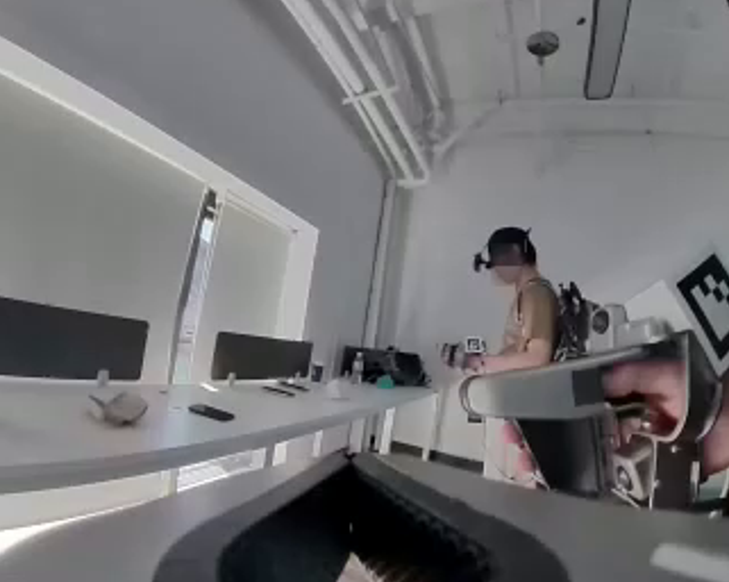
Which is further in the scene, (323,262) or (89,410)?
(323,262)

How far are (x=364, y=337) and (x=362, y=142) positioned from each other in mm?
1937

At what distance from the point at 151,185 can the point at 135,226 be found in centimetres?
21.4

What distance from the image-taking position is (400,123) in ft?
9.424

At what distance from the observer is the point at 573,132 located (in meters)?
3.400

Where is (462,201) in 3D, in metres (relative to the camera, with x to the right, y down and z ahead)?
(1.107, -1.016, 3.747)

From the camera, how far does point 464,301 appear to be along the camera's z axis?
3.522 m

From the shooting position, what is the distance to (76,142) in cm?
103.6

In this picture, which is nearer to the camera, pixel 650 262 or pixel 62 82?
pixel 62 82

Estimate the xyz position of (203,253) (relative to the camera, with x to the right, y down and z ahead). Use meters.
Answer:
(-0.865, -0.203, 1.730)

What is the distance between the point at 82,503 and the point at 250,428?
0.976 meters

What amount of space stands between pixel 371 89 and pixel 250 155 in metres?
1.330

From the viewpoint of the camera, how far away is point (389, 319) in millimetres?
3688

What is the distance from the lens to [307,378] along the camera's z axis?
7.159 ft

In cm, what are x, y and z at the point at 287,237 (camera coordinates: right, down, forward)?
(-56.6, -39.4, 246.1)

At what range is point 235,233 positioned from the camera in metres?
1.953

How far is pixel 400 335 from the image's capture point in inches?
145.19

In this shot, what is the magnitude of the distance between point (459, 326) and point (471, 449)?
4.030 feet

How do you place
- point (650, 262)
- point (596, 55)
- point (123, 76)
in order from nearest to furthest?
point (123, 76) → point (596, 55) → point (650, 262)

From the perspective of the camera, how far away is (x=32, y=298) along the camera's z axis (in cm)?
92.4

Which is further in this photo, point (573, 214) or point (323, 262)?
point (573, 214)

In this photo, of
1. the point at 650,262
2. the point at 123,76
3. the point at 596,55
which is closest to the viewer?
the point at 123,76

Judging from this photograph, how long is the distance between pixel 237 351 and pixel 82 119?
1.250 m
